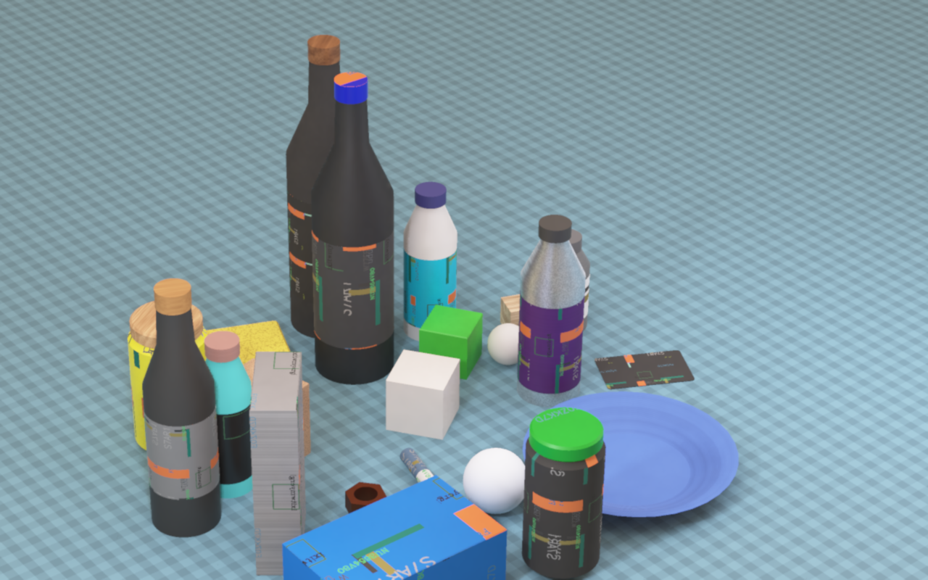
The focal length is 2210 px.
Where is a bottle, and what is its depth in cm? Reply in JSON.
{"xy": [551, 317], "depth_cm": 201.5}
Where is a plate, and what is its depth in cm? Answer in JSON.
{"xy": [657, 453], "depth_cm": 199.8}
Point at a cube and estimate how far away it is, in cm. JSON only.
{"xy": [453, 336], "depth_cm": 208.2}
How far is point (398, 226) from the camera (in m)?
2.354
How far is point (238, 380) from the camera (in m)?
1.887
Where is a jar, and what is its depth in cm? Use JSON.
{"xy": [563, 493], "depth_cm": 179.5}
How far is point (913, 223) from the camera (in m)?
2.375
